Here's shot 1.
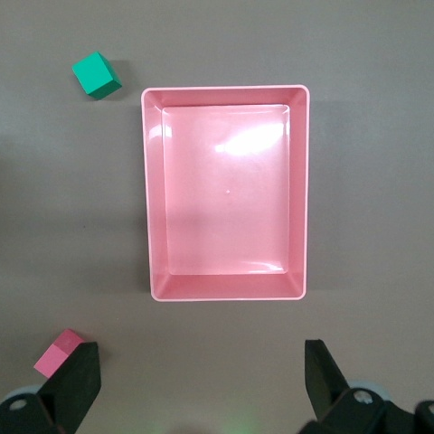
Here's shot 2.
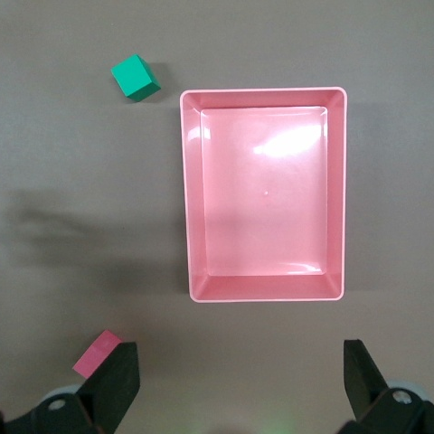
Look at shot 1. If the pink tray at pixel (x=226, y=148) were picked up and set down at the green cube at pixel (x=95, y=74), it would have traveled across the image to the left.
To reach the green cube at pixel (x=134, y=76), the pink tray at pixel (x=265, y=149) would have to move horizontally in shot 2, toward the left.
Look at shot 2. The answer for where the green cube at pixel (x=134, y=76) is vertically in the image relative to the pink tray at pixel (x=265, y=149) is up.
